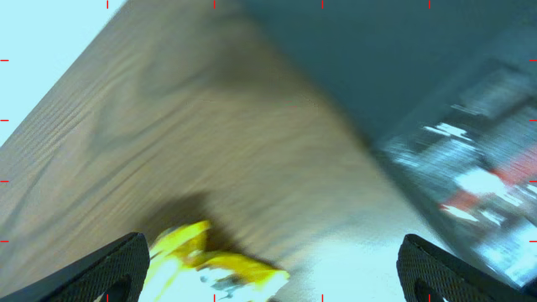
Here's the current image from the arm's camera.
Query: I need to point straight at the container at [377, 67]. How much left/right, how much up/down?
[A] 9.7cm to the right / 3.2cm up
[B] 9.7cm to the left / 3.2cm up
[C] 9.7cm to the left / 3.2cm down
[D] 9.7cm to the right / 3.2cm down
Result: [A]
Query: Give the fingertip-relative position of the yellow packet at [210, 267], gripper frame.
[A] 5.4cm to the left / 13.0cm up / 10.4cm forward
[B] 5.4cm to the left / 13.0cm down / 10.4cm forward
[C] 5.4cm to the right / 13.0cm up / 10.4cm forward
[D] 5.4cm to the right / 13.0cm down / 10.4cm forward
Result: [B]
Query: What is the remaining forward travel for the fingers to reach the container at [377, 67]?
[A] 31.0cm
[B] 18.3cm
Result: [B]
